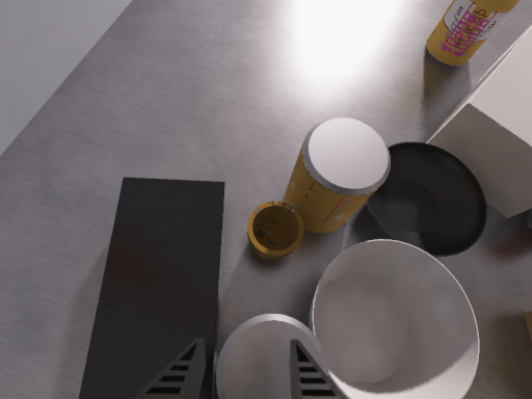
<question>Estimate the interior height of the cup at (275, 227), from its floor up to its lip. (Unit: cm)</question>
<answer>3.9 centimetres</answer>
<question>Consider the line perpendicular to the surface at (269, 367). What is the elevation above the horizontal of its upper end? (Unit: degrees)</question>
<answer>90°</answer>
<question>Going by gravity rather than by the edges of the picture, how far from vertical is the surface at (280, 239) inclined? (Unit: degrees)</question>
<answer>90°</answer>
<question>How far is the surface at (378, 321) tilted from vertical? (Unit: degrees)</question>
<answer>90°</answer>
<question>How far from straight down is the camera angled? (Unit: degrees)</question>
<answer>23°</answer>
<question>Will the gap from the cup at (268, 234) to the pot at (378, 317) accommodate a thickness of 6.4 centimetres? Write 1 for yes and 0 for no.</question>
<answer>0</answer>
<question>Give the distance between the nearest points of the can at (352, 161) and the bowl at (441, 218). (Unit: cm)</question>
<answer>0.7 centimetres</answer>
